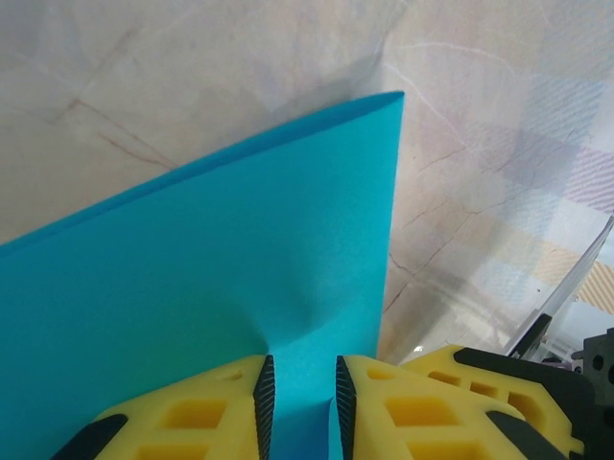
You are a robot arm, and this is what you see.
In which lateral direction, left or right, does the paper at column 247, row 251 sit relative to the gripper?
left
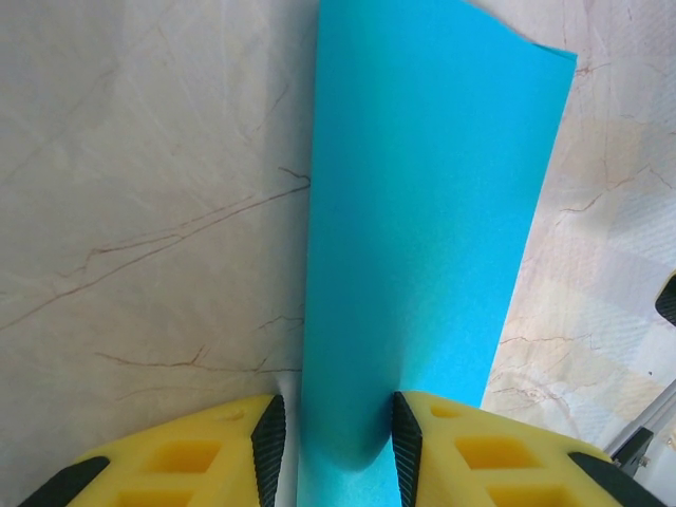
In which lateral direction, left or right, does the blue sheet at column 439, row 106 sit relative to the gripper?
right
